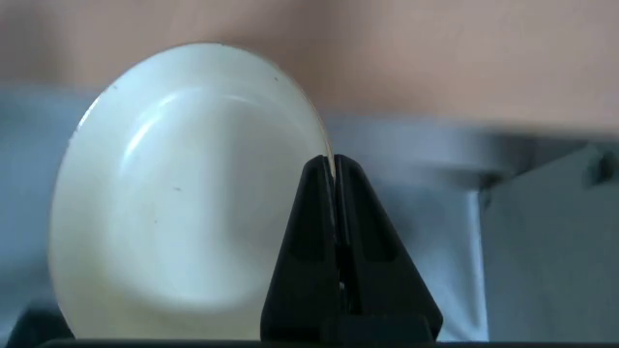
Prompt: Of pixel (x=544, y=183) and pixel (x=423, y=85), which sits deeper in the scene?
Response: pixel (x=544, y=183)

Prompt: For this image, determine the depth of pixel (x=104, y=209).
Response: ~6.5 inches

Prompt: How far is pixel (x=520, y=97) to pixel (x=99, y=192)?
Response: ~9.4 inches

